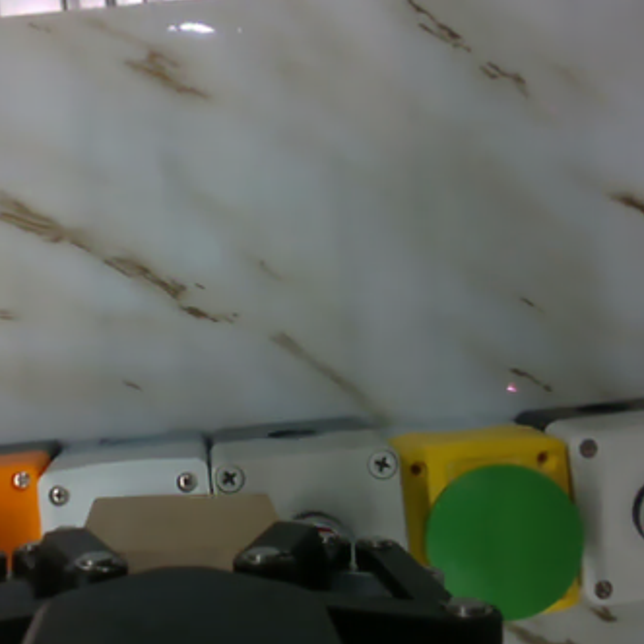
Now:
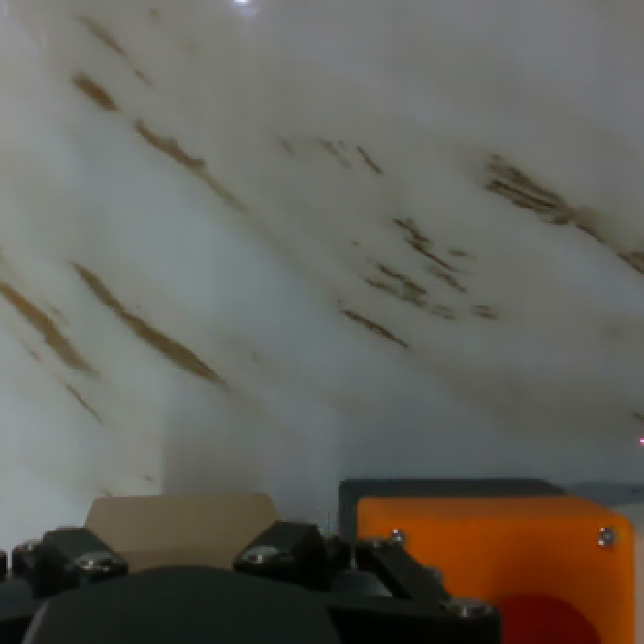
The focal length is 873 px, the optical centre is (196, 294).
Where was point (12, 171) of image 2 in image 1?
out of view
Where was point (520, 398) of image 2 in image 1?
[37, 379]
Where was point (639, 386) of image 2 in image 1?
[128, 362]
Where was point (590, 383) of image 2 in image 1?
[90, 362]
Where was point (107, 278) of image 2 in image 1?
out of view
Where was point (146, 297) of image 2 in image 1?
out of view
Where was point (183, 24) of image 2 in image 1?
out of view
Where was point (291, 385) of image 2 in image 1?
out of view
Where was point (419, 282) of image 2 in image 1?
out of view
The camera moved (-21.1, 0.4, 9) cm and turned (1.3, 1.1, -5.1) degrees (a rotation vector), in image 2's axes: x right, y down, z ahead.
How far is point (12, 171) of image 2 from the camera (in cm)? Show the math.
In image 1: out of view, so can't triangulate
Depth by eye ≈ 32.8 cm
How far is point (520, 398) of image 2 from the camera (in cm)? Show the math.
In image 1: (37, 379)
Lens distortion: small
Corrected for the turn = (37, 379) rotated by (-1.3, -1.1, 5.1) degrees = (11, 384)
Parallax in x = 11 - 520 = -509 px
Pixels from centre = 11 - 196 = -185 px
Depth = (focal length × move right - pixels from centre × move ahead) / parallax = (873 × (-21.1) - (-185) × 9) / (-509) = (-18420.3 - (-1665)) / (-509) = -16755.3 / (-509) = 32.9 cm
